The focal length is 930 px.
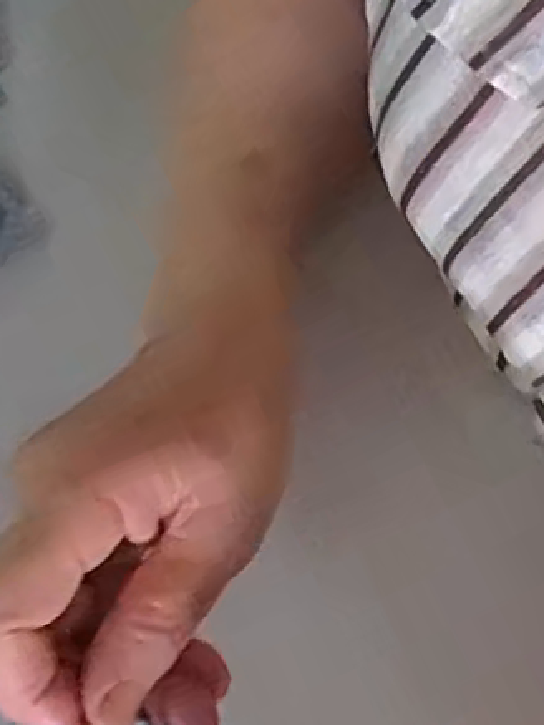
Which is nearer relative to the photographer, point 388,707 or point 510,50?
point 510,50

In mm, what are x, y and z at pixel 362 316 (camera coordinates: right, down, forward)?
(36, -19, 371)

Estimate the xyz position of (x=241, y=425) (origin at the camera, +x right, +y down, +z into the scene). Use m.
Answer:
(-0.009, 0.019, 0.281)

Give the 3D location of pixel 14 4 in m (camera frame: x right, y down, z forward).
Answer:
(-0.119, -0.165, 0.423)

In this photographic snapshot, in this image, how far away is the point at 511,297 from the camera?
273mm

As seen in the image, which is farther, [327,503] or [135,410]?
[327,503]

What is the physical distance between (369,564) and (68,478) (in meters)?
0.161

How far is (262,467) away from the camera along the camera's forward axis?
0.932ft

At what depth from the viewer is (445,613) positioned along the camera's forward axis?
0.373 m

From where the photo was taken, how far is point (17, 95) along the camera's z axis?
16.59 inches

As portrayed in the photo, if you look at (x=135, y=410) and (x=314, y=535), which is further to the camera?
(x=314, y=535)

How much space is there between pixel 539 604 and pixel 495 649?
2.4cm

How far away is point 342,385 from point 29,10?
228 millimetres

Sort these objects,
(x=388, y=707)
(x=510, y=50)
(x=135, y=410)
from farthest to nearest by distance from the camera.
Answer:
1. (x=388, y=707)
2. (x=135, y=410)
3. (x=510, y=50)

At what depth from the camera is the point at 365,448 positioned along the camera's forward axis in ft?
1.245

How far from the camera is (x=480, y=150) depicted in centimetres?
25.9

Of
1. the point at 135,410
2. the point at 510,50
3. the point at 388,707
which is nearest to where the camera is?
the point at 510,50

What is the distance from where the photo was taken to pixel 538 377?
28.5 cm

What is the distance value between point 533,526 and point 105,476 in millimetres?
189

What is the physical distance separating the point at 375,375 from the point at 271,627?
0.355 ft

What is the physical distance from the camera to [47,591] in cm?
24.7

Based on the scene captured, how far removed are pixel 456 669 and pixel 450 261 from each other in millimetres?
170

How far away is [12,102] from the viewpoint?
421 mm
